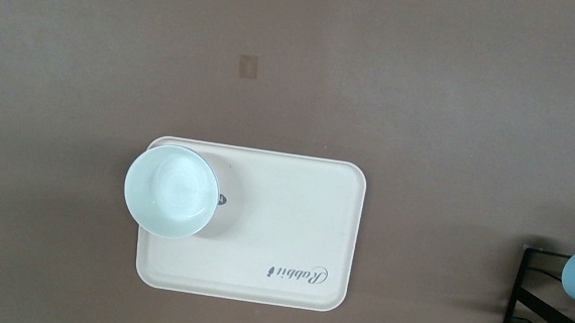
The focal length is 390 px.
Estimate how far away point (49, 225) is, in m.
0.57
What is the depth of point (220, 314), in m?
0.59
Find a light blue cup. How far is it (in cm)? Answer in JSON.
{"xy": [173, 196], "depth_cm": 53.3}
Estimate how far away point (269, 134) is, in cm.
53.9
